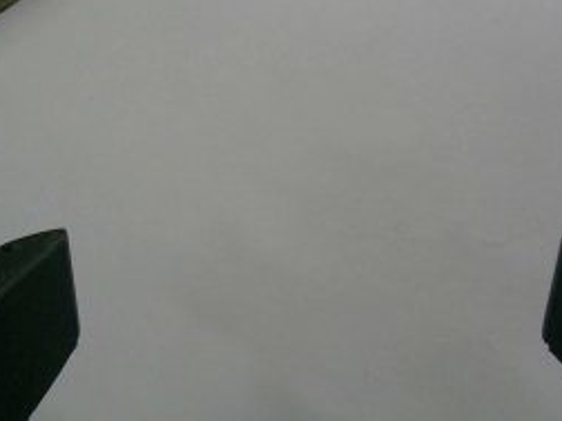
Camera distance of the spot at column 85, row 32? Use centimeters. ~35.9 centimeters
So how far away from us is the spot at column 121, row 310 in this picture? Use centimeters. ~22.3 centimeters
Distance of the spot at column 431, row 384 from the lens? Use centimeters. ~18.4 centimeters
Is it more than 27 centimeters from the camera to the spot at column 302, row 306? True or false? false
